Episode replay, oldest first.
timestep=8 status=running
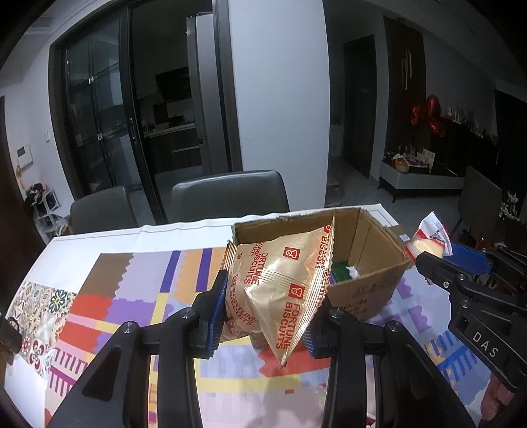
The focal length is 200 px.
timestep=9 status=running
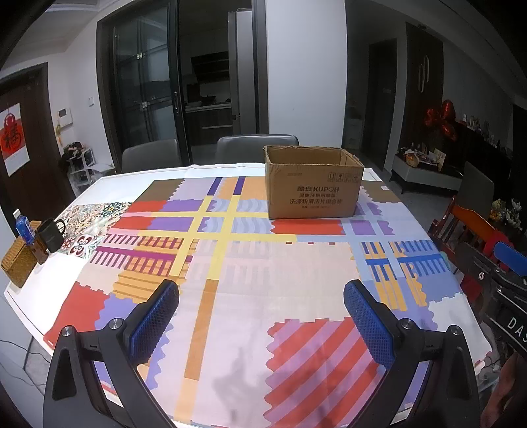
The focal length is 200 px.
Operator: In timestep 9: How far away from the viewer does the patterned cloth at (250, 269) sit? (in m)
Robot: 0.398
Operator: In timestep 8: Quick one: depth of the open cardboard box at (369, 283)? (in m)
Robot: 0.221
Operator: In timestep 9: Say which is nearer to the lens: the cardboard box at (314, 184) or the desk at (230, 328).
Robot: desk
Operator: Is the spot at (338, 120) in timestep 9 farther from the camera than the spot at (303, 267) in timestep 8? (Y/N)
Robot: Y
